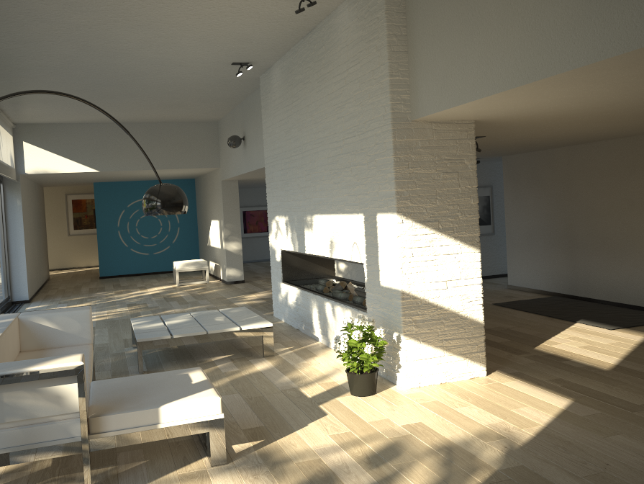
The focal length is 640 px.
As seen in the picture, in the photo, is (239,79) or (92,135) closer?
(239,79)

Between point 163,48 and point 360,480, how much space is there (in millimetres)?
4838

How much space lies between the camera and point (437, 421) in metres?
3.98

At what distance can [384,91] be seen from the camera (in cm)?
464

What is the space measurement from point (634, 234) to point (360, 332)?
4288 millimetres

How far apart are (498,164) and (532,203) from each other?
2058mm

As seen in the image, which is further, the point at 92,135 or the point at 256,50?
the point at 92,135

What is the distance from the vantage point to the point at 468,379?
191 inches

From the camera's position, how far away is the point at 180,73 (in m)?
7.57

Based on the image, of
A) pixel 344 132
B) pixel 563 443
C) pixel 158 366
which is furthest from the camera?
pixel 158 366

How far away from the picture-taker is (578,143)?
774 centimetres

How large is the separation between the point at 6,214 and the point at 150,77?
15.4ft

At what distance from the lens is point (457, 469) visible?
3259 mm

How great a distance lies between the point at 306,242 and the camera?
668 centimetres

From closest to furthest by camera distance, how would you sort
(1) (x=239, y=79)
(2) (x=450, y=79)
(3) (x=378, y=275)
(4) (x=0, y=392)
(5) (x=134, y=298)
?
(4) (x=0, y=392) → (2) (x=450, y=79) → (3) (x=378, y=275) → (1) (x=239, y=79) → (5) (x=134, y=298)

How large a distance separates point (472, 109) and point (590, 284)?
4.57 m

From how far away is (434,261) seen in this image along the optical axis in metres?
4.73

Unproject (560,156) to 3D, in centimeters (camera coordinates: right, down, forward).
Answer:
(307, -110, 820)

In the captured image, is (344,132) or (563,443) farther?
(344,132)

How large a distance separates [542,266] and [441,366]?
4.52 m

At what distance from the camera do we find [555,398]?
4297 mm

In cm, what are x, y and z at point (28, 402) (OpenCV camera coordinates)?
(-144, 79, 315)

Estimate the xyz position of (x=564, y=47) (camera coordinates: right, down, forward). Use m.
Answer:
(1.18, -0.95, 3.08)
